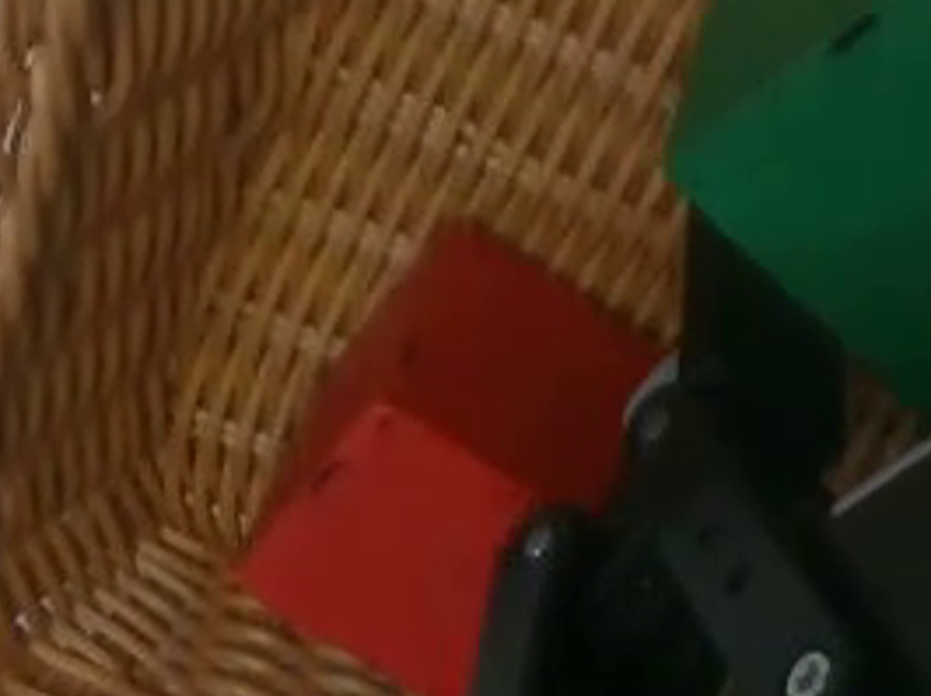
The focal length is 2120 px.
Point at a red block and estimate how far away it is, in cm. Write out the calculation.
Pixel: (474, 403)
Endpoints: (330, 641), (565, 289)
Size in the image = √((565 − 330)² + (641 − 289)²) = 423 px
Physical size ≈ 6.7 cm
Depth = focal length × physical size ÷ size in the image = 2120 × 6.7 ÷ 423 = 33.6 cm
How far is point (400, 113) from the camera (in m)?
0.334
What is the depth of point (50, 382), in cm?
33.4
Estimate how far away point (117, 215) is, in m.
0.318
